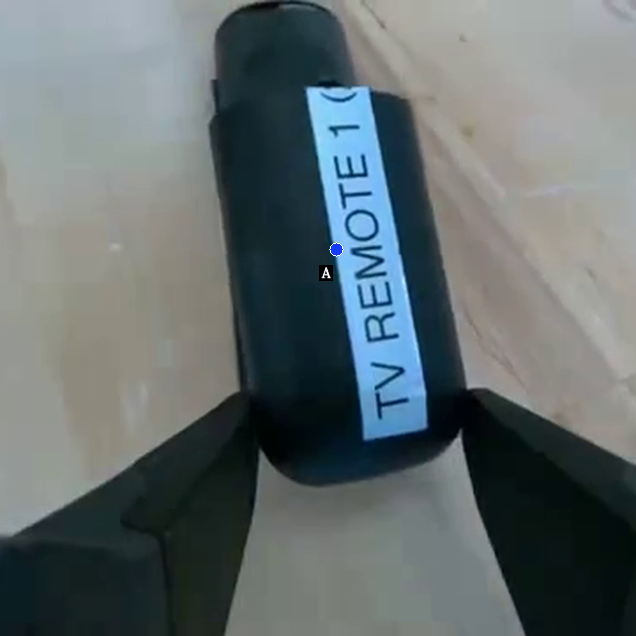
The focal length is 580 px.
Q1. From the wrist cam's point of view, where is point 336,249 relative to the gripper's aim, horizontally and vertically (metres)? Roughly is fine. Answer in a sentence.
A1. Move 0.01 m left and 0.03 m up to align with point 336,249.

